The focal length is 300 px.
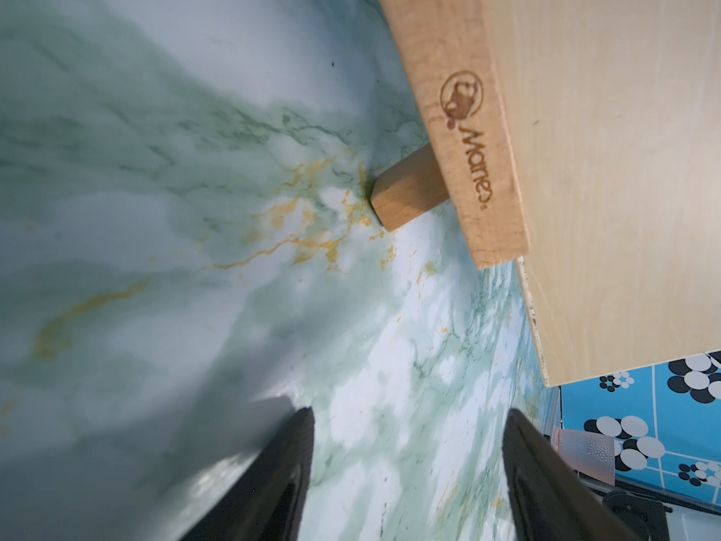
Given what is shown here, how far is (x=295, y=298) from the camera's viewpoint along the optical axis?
9.6 cm

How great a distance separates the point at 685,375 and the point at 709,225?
2.182ft

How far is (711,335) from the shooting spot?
146mm

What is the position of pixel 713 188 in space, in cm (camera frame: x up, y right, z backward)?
(2.8, 13.0, -9.3)

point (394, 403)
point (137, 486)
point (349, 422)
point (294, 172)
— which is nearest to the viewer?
point (137, 486)

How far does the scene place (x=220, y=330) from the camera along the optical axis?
8.0 centimetres

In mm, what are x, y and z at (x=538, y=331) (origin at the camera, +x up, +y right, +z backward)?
(-31, 99, -157)

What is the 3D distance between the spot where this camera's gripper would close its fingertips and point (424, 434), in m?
0.08

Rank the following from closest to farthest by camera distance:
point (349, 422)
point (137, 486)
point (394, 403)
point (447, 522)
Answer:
point (137, 486) < point (349, 422) < point (394, 403) < point (447, 522)

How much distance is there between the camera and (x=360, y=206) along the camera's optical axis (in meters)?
0.12

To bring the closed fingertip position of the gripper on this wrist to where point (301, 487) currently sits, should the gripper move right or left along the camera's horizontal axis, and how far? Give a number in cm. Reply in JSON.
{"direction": "left", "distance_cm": 3.0}

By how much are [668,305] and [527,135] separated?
126mm

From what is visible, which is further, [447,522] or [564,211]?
[447,522]

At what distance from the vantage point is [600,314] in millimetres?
143

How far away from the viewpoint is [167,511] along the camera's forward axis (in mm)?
73

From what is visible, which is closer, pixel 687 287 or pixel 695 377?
pixel 687 287

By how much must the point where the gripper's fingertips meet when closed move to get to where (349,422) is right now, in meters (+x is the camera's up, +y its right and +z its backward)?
(-0.007, -0.017, -0.020)

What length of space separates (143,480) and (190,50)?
8.6cm

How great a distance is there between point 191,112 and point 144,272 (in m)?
0.03

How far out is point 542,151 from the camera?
9.2 cm

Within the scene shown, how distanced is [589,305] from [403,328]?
9.5cm

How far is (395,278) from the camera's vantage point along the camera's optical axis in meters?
0.14

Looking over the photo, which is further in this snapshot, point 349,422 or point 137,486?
point 349,422

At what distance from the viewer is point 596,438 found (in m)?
0.55

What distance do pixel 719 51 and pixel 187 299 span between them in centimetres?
15.1

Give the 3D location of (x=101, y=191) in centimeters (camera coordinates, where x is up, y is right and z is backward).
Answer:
(1.4, -4.7, -6.3)

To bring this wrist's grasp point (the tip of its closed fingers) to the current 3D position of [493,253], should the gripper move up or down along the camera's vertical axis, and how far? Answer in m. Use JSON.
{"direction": "up", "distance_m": 0.051}
